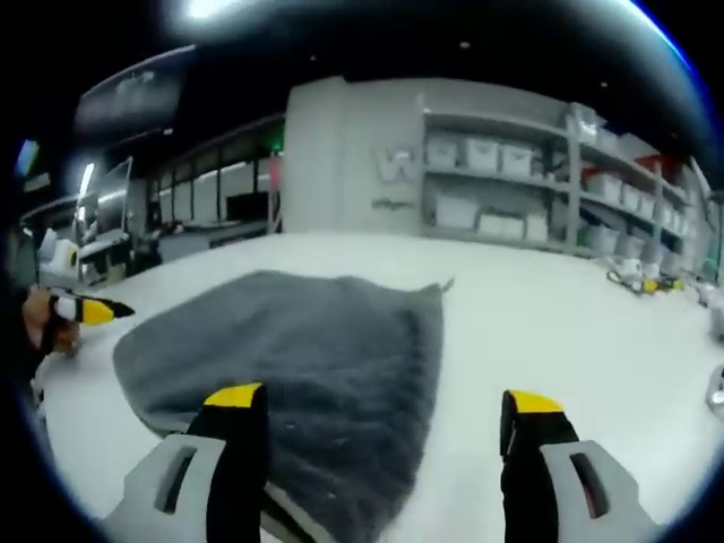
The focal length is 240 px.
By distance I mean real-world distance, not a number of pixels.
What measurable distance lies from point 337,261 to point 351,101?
8.898 ft

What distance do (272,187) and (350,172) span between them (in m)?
1.086

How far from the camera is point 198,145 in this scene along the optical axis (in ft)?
10.437

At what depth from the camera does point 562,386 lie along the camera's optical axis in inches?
6.03

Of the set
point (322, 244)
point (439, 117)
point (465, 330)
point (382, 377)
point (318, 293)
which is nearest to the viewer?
point (382, 377)

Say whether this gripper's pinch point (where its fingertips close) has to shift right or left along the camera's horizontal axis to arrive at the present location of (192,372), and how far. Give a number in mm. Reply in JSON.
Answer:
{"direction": "left", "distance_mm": 172}

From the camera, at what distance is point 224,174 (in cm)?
331.6

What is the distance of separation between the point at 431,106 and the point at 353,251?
2440 millimetres

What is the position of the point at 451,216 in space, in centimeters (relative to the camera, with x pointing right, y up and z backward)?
(72.2, 63.0, -217.5)

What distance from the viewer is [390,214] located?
258.6cm

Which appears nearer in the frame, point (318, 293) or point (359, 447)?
point (359, 447)

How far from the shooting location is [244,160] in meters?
3.175

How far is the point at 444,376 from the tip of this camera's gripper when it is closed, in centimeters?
8.2

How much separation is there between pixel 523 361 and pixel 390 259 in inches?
17.39

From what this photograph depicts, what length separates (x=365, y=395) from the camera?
0.506 feet

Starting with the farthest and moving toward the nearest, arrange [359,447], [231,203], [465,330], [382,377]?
[231,203] → [465,330] → [382,377] → [359,447]

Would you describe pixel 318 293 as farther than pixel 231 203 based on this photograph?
No

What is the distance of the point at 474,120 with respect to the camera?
67.13 inches

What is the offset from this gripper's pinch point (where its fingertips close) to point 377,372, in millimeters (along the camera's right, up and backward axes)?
(-11, -16, -51)

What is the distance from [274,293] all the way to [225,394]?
24.9cm

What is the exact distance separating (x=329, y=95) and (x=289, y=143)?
31.82 inches

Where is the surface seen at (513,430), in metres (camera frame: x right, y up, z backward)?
(0.051, -0.056, -0.066)

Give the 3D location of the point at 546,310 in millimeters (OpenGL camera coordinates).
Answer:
(267, -45, -307)

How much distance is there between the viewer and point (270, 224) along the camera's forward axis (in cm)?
272.0

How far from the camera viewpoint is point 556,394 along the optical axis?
14.6cm

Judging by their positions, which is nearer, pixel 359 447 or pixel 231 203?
pixel 359 447

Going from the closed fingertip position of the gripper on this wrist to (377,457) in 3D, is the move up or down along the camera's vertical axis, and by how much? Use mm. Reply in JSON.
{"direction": "down", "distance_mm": 47}
